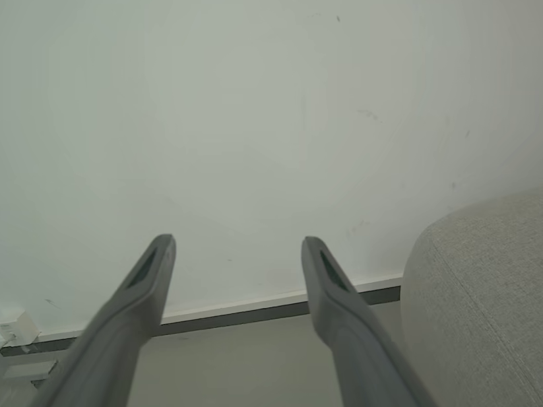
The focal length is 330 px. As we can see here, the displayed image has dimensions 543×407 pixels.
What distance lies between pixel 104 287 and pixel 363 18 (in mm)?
806

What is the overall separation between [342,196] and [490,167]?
26.7 cm

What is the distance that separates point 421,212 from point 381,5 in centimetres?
37.3

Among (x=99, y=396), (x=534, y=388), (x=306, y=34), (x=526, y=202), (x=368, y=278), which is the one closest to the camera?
(x=99, y=396)

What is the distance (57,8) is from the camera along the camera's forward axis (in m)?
0.54

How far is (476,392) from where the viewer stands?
25.8 centimetres

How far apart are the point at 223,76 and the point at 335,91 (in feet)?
0.64

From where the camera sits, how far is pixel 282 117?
598mm

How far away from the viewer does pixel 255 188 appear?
0.66 m

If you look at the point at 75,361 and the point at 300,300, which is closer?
the point at 75,361

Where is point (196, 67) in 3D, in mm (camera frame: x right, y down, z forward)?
(-131, -238, 569)

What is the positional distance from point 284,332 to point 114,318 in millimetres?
735

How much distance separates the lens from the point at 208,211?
68.4cm

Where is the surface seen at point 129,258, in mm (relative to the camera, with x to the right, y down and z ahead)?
(-337, 131, 734)

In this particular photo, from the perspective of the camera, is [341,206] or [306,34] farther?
[341,206]

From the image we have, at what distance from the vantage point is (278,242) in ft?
2.32

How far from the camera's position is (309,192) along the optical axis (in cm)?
65.6

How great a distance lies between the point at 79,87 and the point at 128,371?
668 mm

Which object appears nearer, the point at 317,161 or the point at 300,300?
the point at 317,161

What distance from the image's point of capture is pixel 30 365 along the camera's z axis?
0.74 metres

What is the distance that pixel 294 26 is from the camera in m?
0.54

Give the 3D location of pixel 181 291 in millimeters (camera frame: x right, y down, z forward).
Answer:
(-224, 219, 778)

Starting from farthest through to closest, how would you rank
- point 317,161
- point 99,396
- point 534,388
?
point 317,161 > point 534,388 > point 99,396
